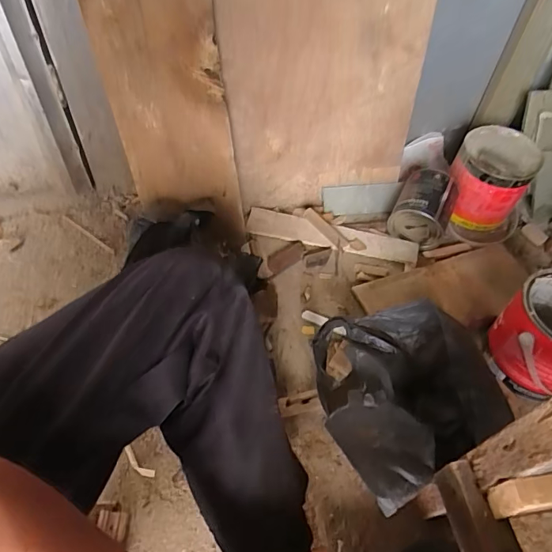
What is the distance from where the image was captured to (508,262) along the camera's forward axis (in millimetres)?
855

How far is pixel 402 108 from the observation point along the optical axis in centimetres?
84.7

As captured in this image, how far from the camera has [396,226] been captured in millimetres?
884

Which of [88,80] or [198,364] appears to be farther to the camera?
[88,80]

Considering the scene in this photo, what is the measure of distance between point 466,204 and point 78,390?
2.611 feet

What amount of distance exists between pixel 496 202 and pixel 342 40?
43.0cm

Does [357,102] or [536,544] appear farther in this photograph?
[357,102]

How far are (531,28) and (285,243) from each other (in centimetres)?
63.3

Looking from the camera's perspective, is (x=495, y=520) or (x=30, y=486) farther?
(x=495, y=520)

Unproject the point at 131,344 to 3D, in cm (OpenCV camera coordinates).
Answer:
(-13.8, 6.5, 42.6)

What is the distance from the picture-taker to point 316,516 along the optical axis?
62.3cm

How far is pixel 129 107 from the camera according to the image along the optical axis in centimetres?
67.4

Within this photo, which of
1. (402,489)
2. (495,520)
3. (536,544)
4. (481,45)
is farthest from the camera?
(481,45)

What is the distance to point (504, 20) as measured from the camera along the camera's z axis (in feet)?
2.712

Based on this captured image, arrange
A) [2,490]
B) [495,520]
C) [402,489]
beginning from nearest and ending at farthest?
[2,490] < [495,520] < [402,489]

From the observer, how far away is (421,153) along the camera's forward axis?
3.339ft

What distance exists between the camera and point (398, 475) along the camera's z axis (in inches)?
21.31

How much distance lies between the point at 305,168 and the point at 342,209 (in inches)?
4.82

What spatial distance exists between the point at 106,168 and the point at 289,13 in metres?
0.510

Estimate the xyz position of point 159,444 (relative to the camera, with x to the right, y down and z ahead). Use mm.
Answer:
(-180, 260, 696)

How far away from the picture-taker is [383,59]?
2.507 ft

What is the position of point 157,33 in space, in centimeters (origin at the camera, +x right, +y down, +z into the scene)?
(-17.4, -35.9, 63.9)

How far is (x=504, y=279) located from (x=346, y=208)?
0.338 m
